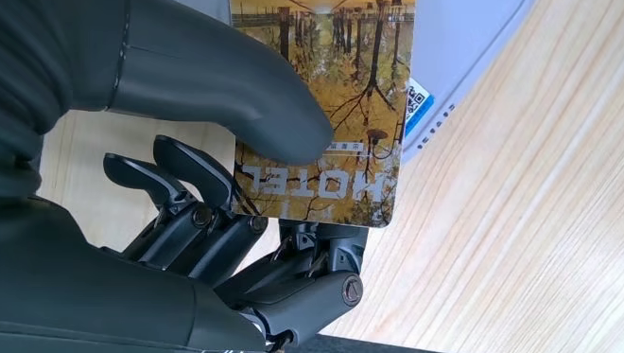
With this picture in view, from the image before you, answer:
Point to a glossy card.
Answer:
(328, 93)

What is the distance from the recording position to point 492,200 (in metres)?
0.207

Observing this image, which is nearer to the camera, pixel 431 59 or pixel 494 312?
pixel 431 59

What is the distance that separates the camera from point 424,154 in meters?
0.192

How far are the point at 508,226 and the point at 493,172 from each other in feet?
0.119

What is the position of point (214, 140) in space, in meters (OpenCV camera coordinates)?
(-0.045, -0.016, 0.190)

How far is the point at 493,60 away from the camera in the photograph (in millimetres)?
176

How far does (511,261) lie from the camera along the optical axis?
0.226 m

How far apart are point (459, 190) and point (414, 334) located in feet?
0.320

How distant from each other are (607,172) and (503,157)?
0.203ft

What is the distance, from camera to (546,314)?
0.811 ft

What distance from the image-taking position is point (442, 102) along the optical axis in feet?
0.600

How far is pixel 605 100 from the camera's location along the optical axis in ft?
0.621

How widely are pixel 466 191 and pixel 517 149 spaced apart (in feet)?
0.102

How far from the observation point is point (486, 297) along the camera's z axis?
23.5cm

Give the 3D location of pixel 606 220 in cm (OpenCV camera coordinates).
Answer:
(16.5, 2.5, 22.1)
